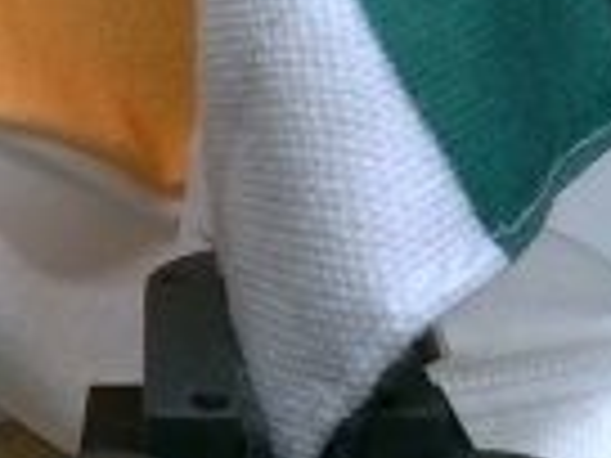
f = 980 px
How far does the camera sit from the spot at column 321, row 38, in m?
0.077 metres
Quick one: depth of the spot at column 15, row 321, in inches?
5.0 inches
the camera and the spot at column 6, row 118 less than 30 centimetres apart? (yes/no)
yes
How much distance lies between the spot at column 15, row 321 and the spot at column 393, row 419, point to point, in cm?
6.7 centimetres
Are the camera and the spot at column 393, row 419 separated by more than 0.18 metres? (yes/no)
no
